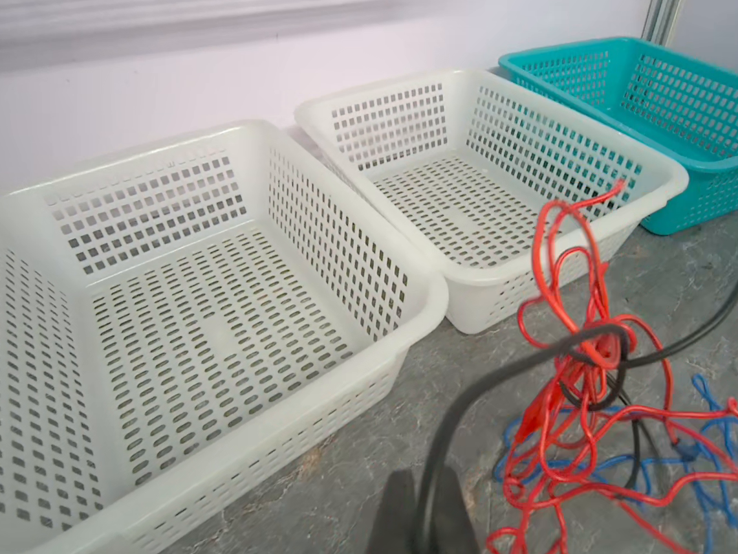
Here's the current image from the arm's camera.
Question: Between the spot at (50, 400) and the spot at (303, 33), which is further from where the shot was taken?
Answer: the spot at (303, 33)

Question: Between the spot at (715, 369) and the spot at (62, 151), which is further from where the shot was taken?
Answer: the spot at (62, 151)

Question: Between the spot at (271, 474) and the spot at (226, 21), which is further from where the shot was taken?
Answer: the spot at (226, 21)

